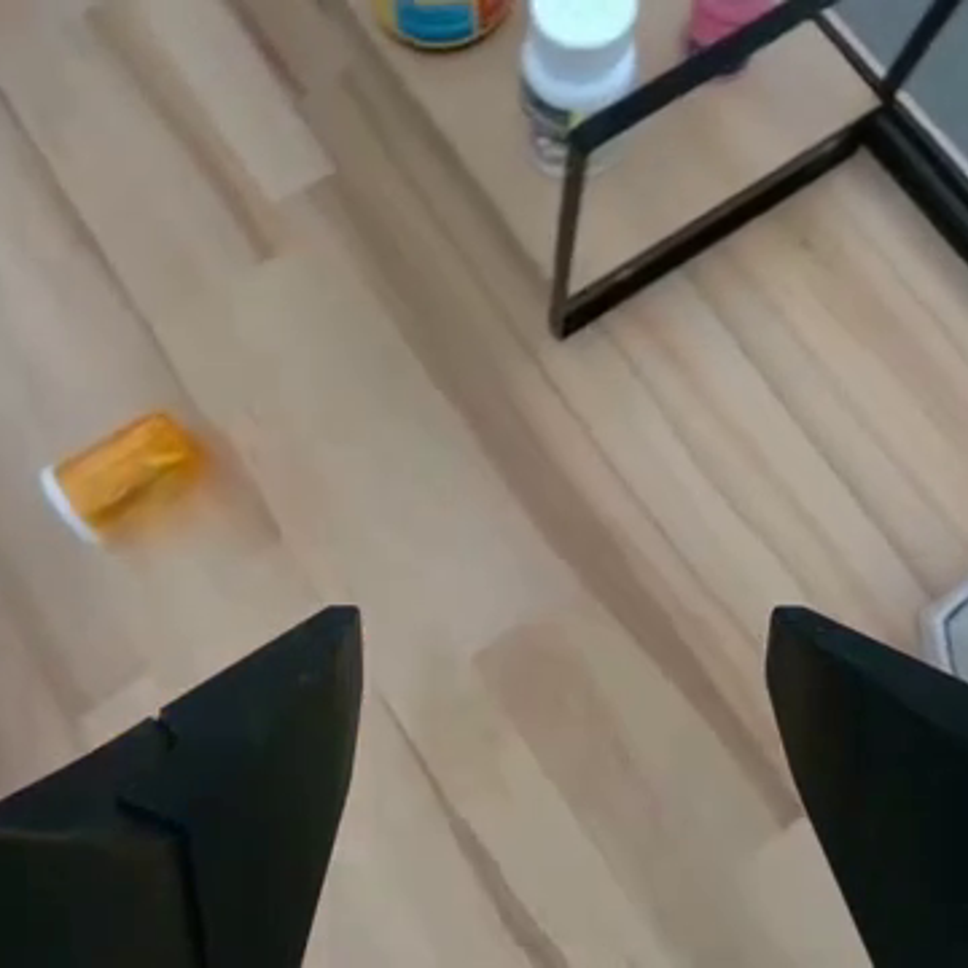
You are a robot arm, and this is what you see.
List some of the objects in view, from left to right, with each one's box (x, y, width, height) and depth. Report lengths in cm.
- orange pill bottle: [40, 414, 167, 129]; 42.5 cm
- white pill bottle: [522, 0, 115, 175]; 35.6 cm

